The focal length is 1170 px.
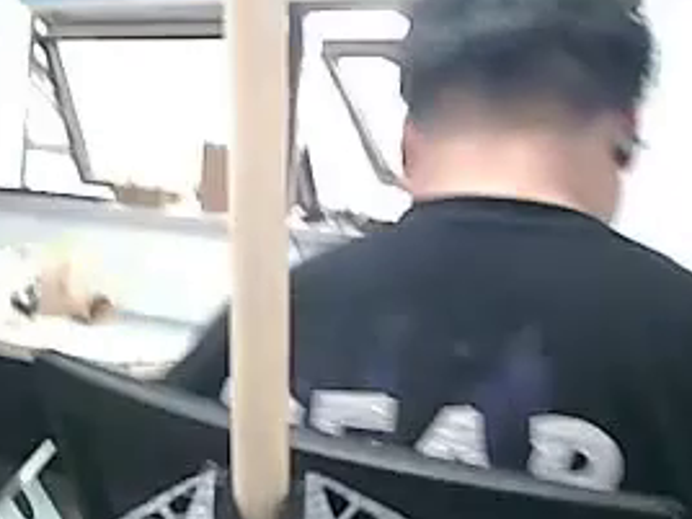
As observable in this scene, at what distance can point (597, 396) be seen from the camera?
25.01 inches

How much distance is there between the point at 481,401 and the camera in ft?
2.127

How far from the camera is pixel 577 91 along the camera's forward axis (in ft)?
2.447

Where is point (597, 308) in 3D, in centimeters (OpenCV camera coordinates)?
(14.1, 2.8, 65.9)

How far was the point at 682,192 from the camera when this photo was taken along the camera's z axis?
2279 millimetres

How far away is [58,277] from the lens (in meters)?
2.510

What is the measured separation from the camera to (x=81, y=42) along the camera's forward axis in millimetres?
3150

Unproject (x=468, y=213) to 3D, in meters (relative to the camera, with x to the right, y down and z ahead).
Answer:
(0.076, -0.029, 0.727)

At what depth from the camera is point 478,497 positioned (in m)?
0.535

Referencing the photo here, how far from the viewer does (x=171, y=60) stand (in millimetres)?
2984

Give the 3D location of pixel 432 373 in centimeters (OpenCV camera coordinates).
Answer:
(4.9, 6.5, 66.5)

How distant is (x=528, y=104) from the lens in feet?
2.450
